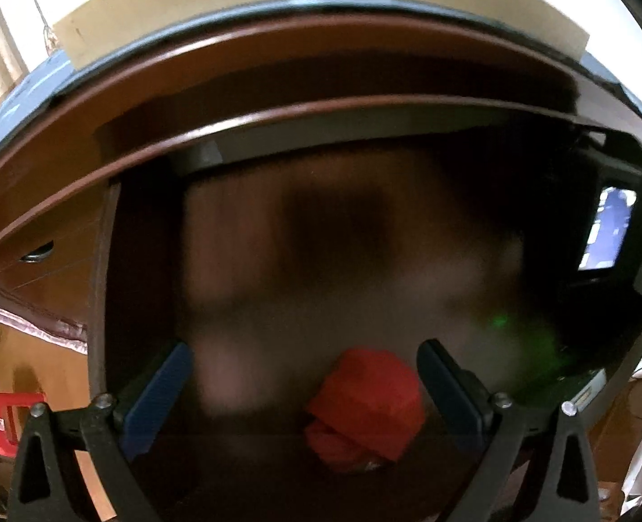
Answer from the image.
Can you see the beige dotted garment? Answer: no
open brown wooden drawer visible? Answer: yes
